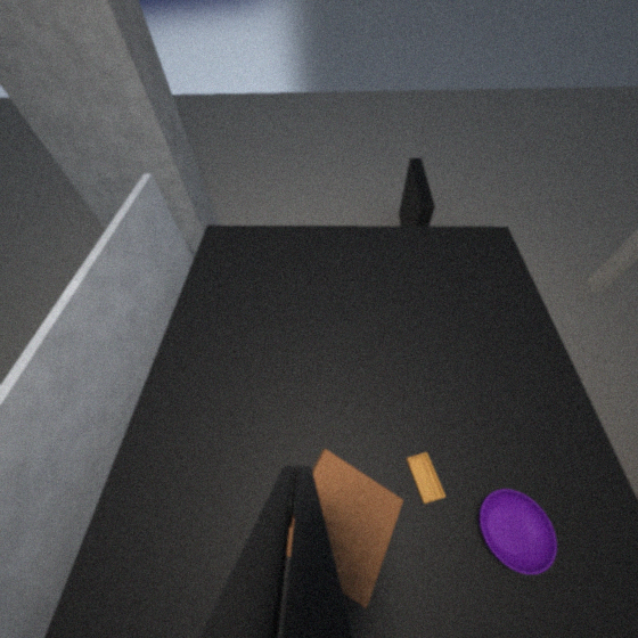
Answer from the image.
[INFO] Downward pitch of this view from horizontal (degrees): 55°
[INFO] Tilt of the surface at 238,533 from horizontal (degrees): 0°
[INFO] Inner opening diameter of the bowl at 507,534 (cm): 10 centimeters
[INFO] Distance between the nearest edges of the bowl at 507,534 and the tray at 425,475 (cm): 5 centimeters
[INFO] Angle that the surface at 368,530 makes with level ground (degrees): 19°
